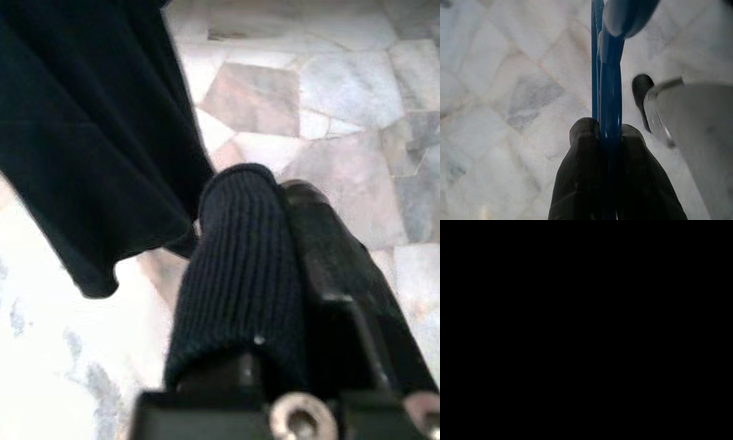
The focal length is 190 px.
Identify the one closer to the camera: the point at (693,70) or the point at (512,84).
The point at (693,70).
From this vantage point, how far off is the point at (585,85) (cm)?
Approx. 64.0cm.
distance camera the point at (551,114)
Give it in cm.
Approx. 68.2cm.
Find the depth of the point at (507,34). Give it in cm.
Approx. 66.2cm.
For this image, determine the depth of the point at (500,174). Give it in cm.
Approx. 75.8cm.
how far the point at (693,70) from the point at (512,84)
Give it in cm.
Approx. 62.5cm.
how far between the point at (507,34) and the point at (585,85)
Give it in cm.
Approx. 33.5cm.
